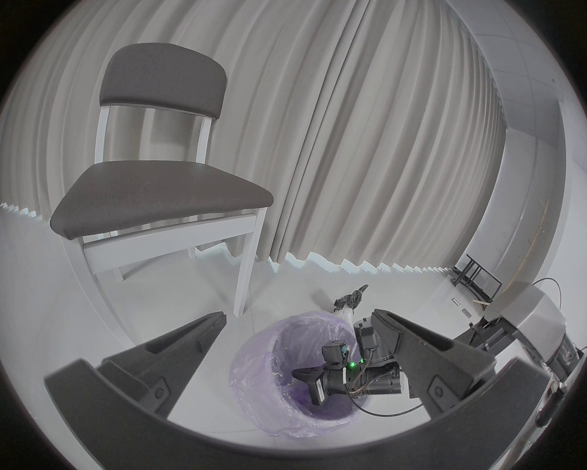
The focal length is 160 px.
Estimate the camera's range to the surface at (x=406, y=250). Answer in a sentence. It's about 122.0 cm away.
Between the surface at (x=219, y=307) and the surface at (x=210, y=371), which is nearer the lens? Answer in a sentence. Pretty sure it's the surface at (x=210, y=371).
At what distance from the camera does the surface at (x=307, y=295) appear? Answer in a sentence. It's 72.3 cm away.
Report the depth value at the surface at (x=411, y=133). Tell me briefly. Roughly 67.0 cm.
What depth would a depth sensor at the camera report for the surface at (x=369, y=122)? Tell me briefly. 62.4 cm, roughly.
